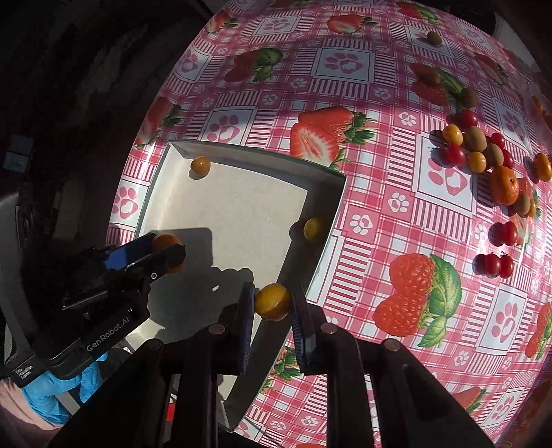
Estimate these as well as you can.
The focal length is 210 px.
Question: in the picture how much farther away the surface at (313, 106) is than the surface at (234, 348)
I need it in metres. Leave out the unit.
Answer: 0.129

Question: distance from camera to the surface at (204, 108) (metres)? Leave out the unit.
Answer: 0.252

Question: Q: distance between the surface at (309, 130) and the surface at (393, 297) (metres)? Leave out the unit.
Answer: 0.179

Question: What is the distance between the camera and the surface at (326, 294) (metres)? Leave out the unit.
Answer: 0.179

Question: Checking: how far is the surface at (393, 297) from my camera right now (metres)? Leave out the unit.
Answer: 0.157

